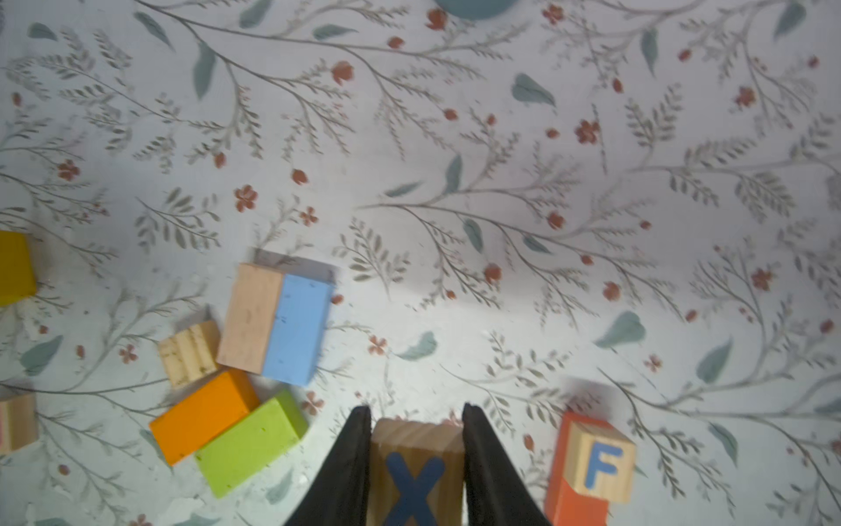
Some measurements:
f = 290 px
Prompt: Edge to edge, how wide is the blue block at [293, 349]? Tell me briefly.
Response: Probably around 3.1 cm.

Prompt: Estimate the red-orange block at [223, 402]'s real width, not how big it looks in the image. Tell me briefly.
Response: Probably around 2.9 cm.

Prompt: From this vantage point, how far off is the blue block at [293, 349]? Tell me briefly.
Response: Somewhere near 18.0 cm.

